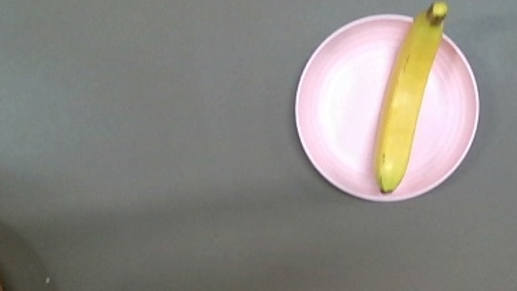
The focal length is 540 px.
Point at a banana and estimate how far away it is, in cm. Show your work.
Location: (406, 102)
Edges: (380, 188), (429, 7)
Apparent size = sqrt((429 - 380)**2 + (188 - 7)**2) = 188 px
True size ~ 18.1 cm
Distance from the camera = focal length * true size / apparent size = 540 * 18.1 / 188 = 52.0 cm
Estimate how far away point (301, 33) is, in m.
0.583
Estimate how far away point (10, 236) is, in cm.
62.8
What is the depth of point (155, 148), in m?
0.607
